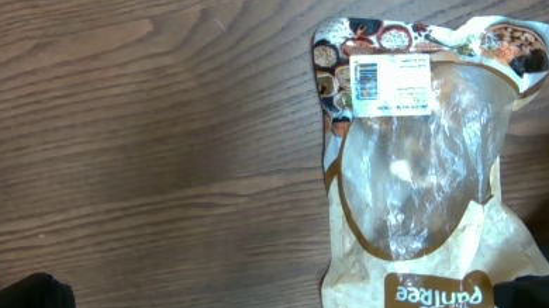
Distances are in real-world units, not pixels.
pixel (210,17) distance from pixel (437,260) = 21.9 centimetres
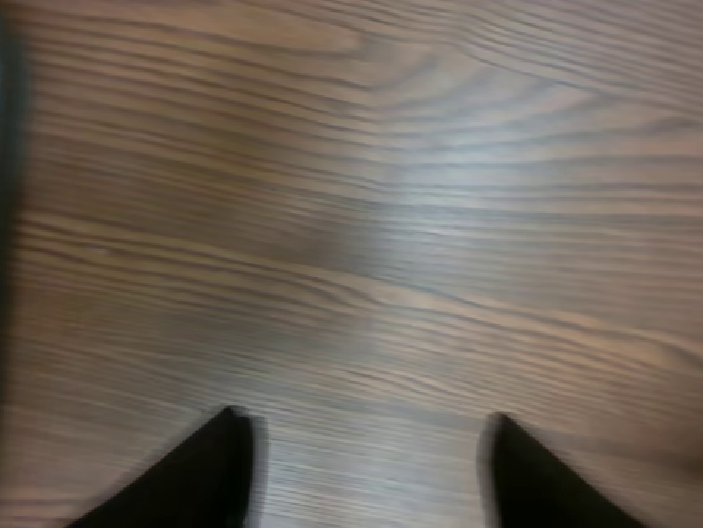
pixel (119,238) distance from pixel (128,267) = 1.6 centimetres
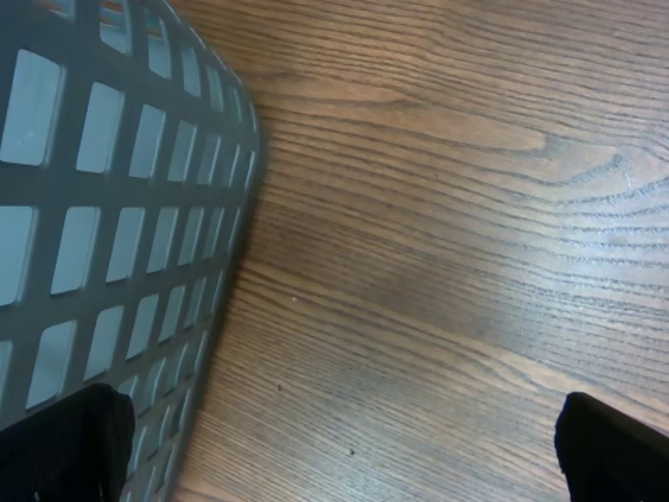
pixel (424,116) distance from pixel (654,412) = 20.6 centimetres
